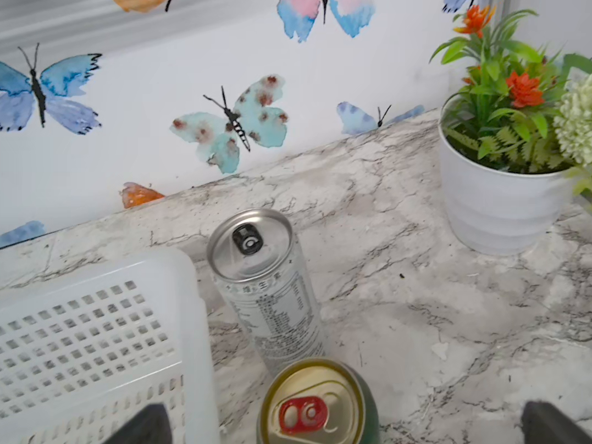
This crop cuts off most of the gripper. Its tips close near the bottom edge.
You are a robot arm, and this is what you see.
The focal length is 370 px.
To be level with the silver can located at column 255, row 257, the gripper must still advance 12.1 cm.
Straight-line range from the fingertips to the gold-topped dark green can located at column 318, row 418: 9.7 cm.
The lateral shift required before the jaws line up with the silver can located at column 255, row 257 is 4.9 cm left.
